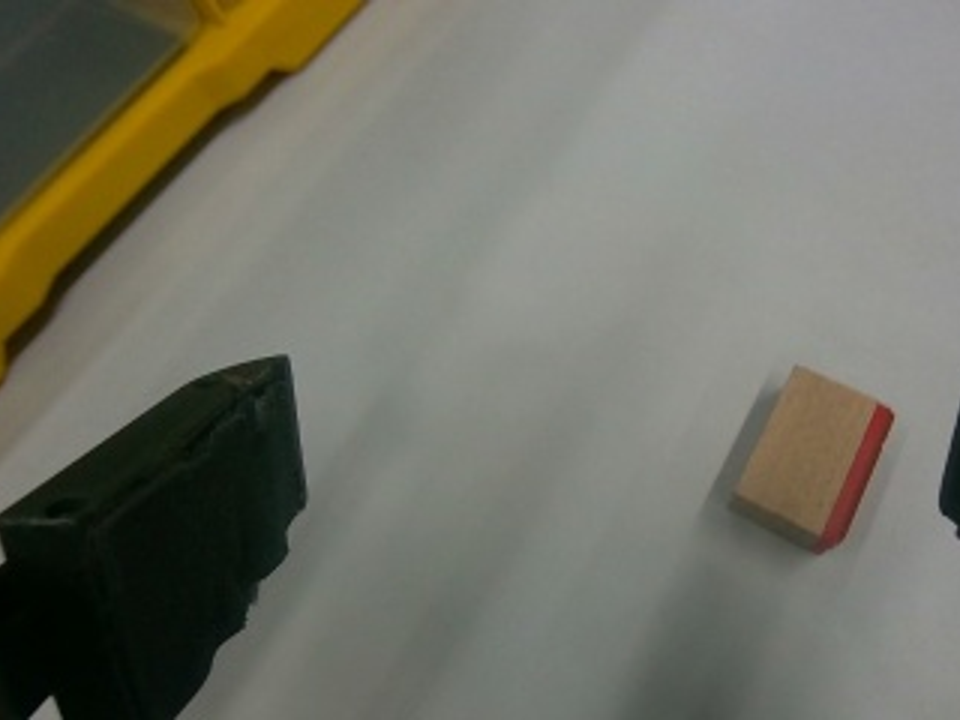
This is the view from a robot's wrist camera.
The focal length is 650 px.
Need to know how long the block at pixel (811, 466) is before moving on. Use centimetres. A rough figure will do. Reply in plain English.
=> Approximately 4 cm.
With the gripper opened to 1 cm, will the block at pixel (811, 466) fit between the fingers? (Y/N)
=> N
Depth reading at the block at pixel (811, 466), in centimetres? A rough figure will do. Reply in plain English.
=> The depth is 14 cm.
